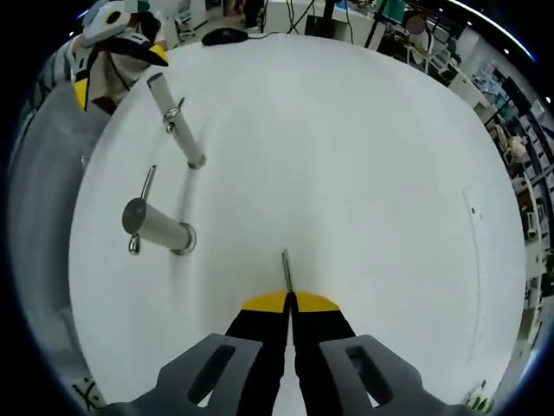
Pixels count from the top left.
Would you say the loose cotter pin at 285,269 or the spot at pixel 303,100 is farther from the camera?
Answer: Seen from the camera, of the loose cotter pin at 285,269 and the spot at pixel 303,100 the further one is the spot at pixel 303,100.
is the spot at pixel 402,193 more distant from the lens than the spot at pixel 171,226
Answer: Yep
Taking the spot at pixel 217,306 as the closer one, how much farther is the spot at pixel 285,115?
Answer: The range offset of the spot at pixel 285,115 beyond the spot at pixel 217,306 is 6.5 cm.
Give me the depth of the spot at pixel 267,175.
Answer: In camera coordinates, the spot at pixel 267,175 has a depth of 15.5 cm.
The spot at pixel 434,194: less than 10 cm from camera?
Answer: Nope
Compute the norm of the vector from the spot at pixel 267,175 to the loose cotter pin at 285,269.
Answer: A string stretched from the spot at pixel 267,175 to the loose cotter pin at 285,269 would measure 7.8 cm.
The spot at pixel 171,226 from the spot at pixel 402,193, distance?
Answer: A straight line from the spot at pixel 171,226 to the spot at pixel 402,193 would be 20.6 cm long.
